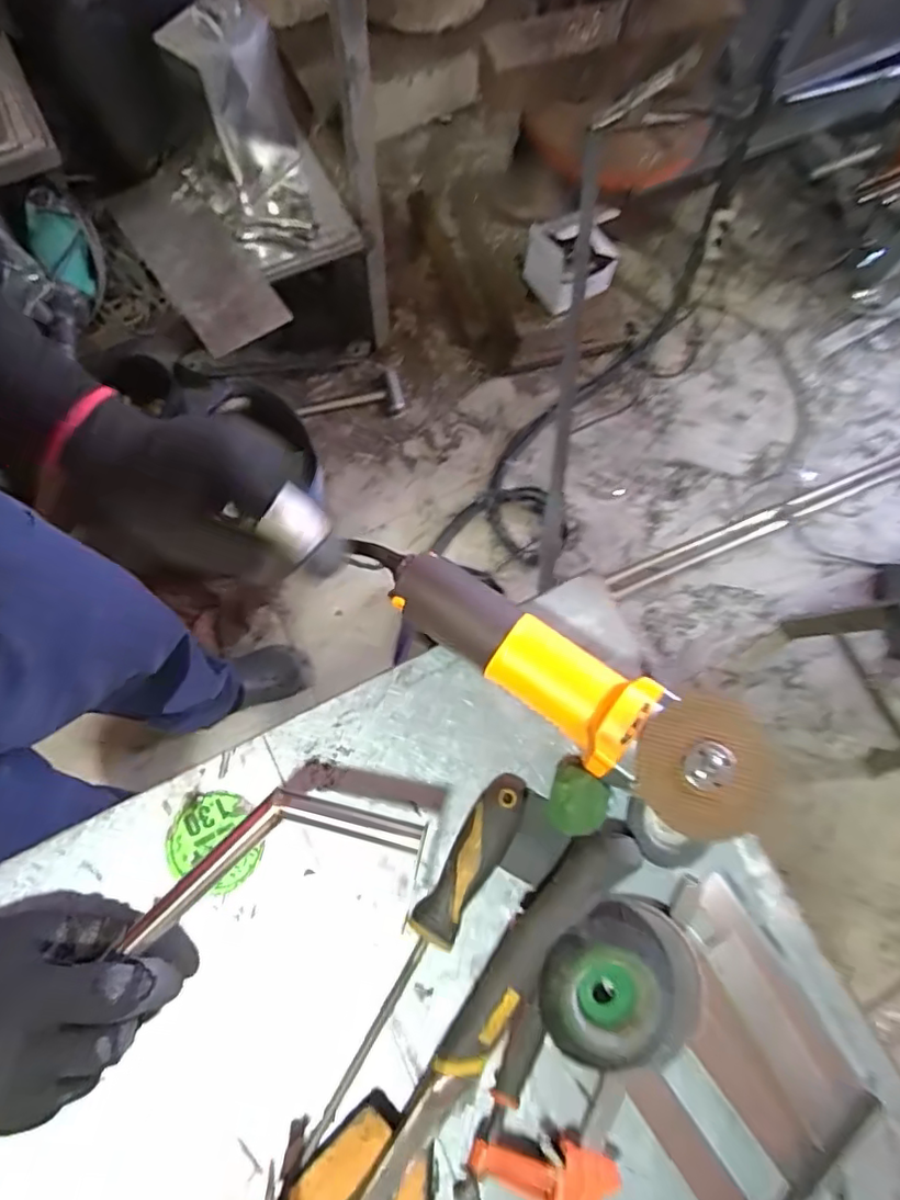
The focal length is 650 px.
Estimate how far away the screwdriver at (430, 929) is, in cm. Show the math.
Opposite edges: (520, 781), (300, 1161)
Actual size across the view ≈ 29.1 cm
Size in the image = √((520 − 300)² + (1161 − 781)²) = 439 px
Distance = focal length × actual size ÷ size in the image = 650 × 29.1 ÷ 439 = 43.1 cm
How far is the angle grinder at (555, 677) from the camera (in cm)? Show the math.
Opposite edges: (352, 540), (757, 819)
Actual size across the view ≈ 34.3 cm
Size in the image = √((757 − 352)² + (819 − 540)²) = 492 px
Distance = focal length × actual size ÷ size in the image = 650 × 34.3 ÷ 492 = 45.3 cm
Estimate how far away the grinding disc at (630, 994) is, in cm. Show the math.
Opposite edges: (618, 894), (618, 1073)
Actual size across the view ≈ 11.4 cm
Size in the image = 1073 − 894 = 179 px
Distance = focal length × actual size ÷ size in the image = 650 × 11.4 ÷ 179 = 41.4 cm
